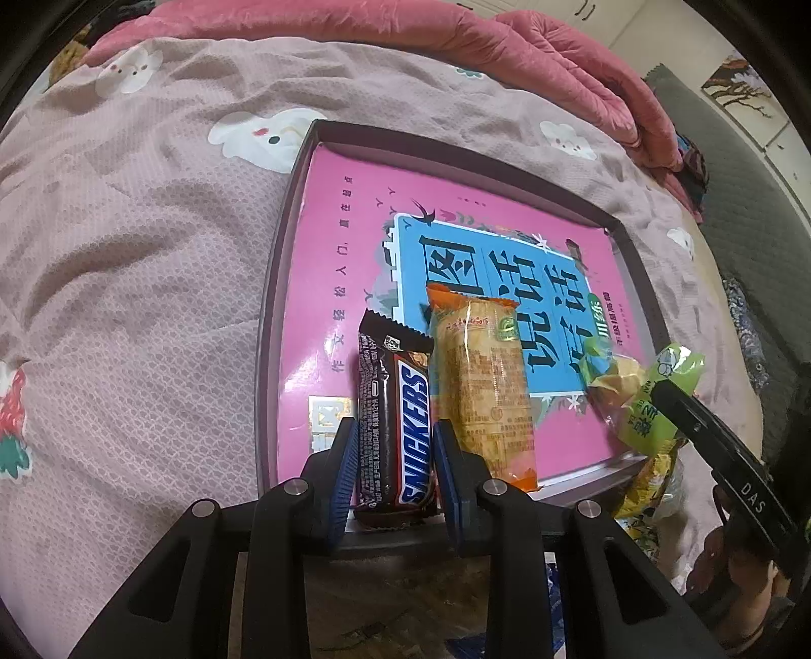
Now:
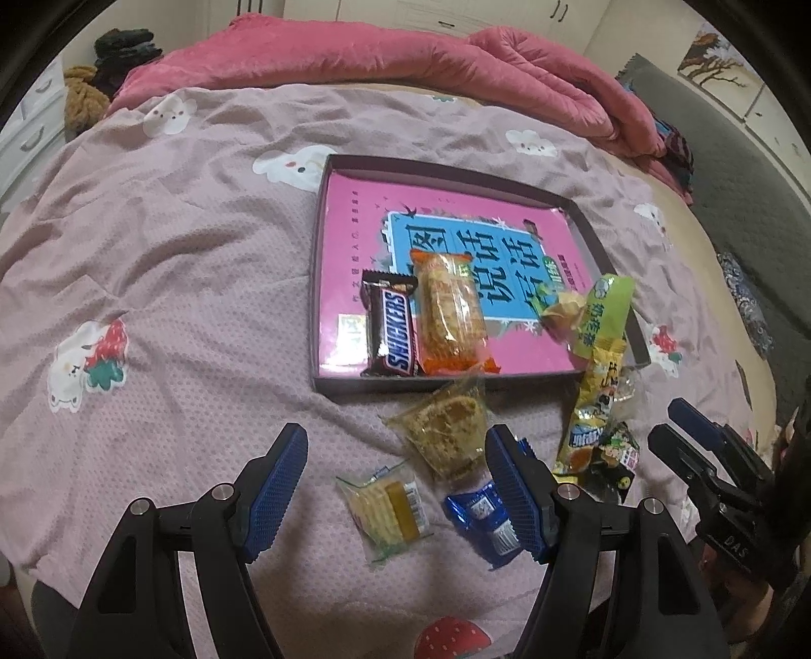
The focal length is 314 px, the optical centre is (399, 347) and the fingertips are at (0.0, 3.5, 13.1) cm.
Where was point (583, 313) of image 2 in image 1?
[640, 390]
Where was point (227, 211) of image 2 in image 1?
[153, 203]
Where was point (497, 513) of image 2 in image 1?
out of view
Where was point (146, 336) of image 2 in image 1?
[42, 413]
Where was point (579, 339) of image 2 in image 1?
[629, 423]
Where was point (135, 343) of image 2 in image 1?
[33, 420]
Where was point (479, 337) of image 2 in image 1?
[524, 448]
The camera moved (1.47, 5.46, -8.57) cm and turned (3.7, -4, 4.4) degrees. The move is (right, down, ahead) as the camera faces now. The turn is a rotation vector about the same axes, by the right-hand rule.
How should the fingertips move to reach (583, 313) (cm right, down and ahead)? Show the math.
In image 1: (640, 390)
Lens distortion: too large to triangulate
Depth by eye: about 23.2 cm
Right of the camera: about 15.6 cm
Down from the camera: about -2.9 cm
Offset = (right, down, depth) - fingertips = (15.6, -2.9, 23.2) - (0.0, 3.5, 13.1) = (15.6, -6.4, 10.1) cm
Between the fingers? no
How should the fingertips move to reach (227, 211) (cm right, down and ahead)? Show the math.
In image 1: (153, 203)
Lens distortion: too large to triangulate
Depth by eye: about 21.9 cm
Right of the camera: about -14.6 cm
Down from the camera: about -11.6 cm
Offset = (right, down, depth) - fingertips = (-14.6, -11.6, 21.9) - (0.0, 3.5, 13.1) = (-14.6, -15.1, 8.8) cm
Between the fingers? no
